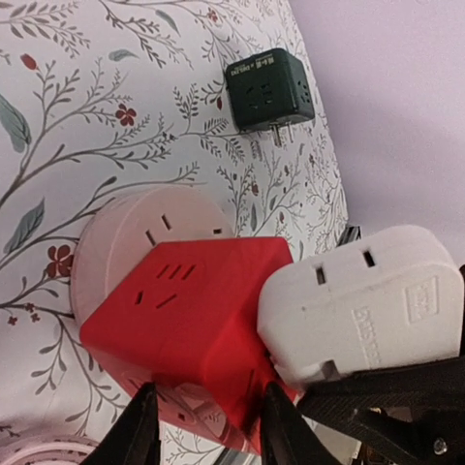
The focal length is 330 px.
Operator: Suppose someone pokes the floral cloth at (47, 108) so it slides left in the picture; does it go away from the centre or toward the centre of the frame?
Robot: Away from the centre.
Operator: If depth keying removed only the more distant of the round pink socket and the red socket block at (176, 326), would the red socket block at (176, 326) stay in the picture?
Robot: Yes.
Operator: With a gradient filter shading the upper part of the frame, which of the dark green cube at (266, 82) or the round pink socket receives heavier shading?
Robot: The dark green cube.
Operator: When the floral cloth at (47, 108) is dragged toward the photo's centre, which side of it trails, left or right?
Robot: Left.
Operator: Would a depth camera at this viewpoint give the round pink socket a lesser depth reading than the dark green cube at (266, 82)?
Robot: Yes.
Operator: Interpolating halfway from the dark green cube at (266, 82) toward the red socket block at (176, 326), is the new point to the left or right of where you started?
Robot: Left.
